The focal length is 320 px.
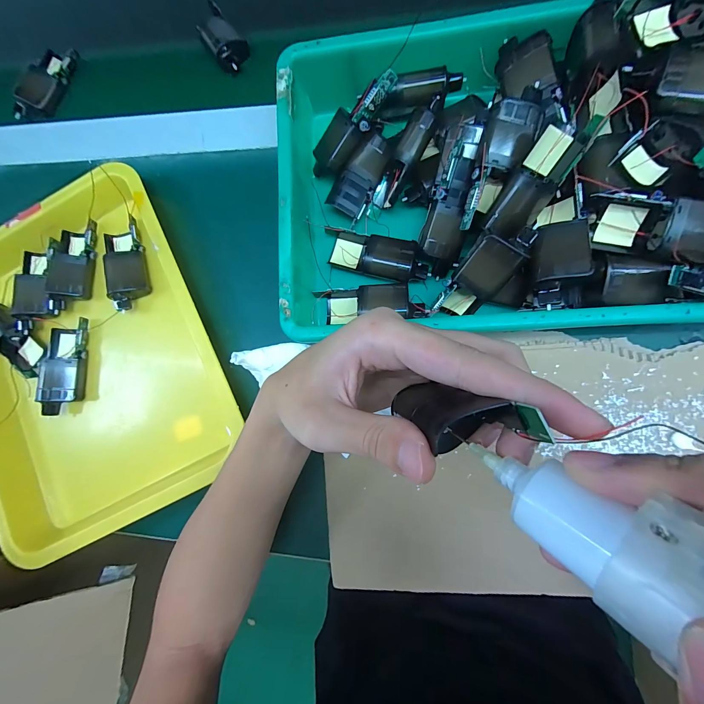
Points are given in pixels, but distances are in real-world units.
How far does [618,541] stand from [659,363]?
0.26 meters

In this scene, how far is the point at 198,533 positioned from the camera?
9.34 inches

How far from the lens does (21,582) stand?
339 mm

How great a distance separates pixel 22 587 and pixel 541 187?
2.030ft

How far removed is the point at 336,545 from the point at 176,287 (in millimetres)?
275

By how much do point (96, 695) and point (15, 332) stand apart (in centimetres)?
35.9

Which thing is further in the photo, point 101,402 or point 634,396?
point 101,402

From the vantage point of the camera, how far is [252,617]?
443 mm

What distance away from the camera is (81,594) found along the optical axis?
0.971 feet

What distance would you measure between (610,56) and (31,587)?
712mm

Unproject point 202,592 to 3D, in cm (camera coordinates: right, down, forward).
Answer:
(-11.0, 17.7, 23.6)

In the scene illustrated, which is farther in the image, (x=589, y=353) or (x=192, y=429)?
(x=192, y=429)

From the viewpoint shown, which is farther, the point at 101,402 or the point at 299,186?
the point at 101,402

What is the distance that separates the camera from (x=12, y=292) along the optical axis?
0.34 metres

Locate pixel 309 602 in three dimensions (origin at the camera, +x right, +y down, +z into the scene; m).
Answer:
(-0.065, 0.380, 0.486)

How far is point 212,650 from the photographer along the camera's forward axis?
0.24 meters

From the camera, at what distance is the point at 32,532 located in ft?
1.02

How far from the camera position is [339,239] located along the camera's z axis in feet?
0.99

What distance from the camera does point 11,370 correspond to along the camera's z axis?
0.34 metres

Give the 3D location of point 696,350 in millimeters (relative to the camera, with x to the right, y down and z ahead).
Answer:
(276, -2, 256)

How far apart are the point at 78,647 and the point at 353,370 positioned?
38.7 centimetres
